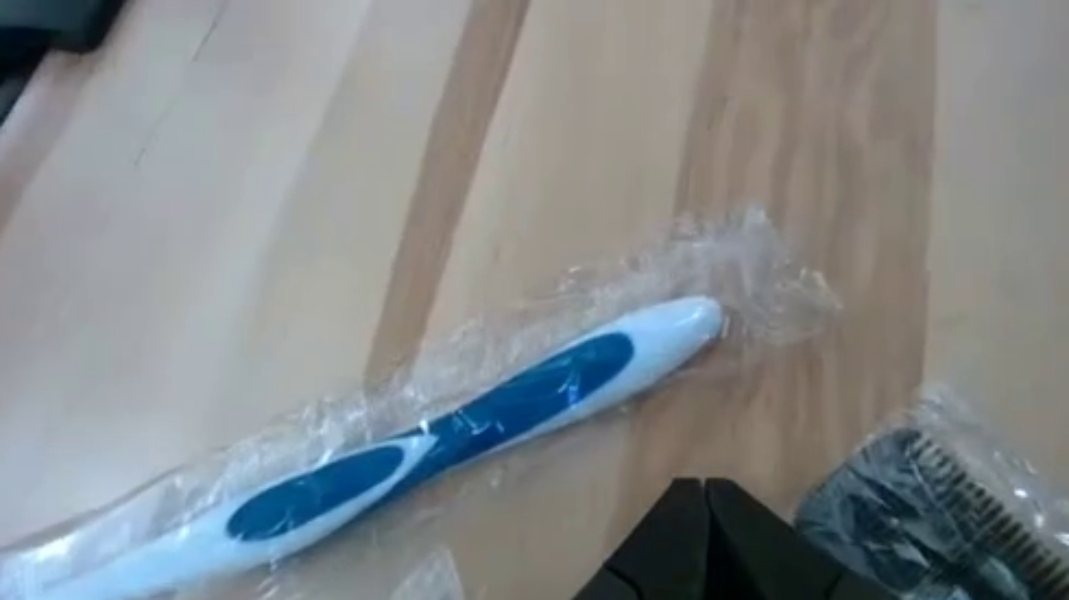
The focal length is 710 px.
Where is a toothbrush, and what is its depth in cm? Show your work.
Pixel: (280, 518)
Edge pixels: (313, 469), (339, 527)
Apparent span = √((339 − 313)² + (527 − 469)²) = 64 px
Real span ≈ 1.0 cm
Distance = focal length × real span ÷ apparent span = 710 × 1.0 ÷ 64 = 11.1 cm
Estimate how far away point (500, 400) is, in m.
0.112
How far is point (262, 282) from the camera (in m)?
0.144
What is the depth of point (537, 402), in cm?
11.1
